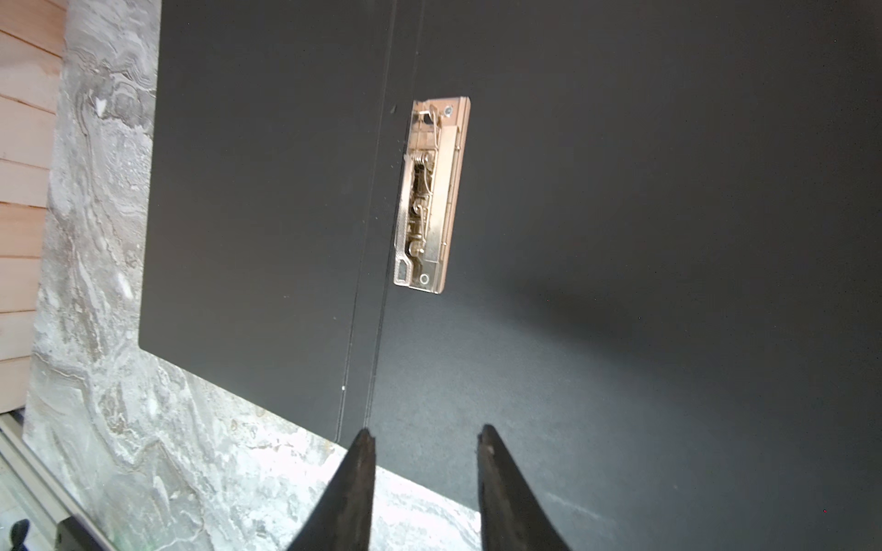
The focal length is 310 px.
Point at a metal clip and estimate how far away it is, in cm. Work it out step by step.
Location: (426, 190)
Edges: (400, 188), (457, 196)
Apparent size = sqrt((457 - 400)^2 + (196 - 188)^2) = 58 px
Physical size: about 3.3 cm
Distance from the camera = focal length * physical size / apparent size = 310 * 3.3 / 58 = 17.6 cm
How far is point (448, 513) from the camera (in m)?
0.17
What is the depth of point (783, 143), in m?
0.12
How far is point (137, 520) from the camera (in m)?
0.29
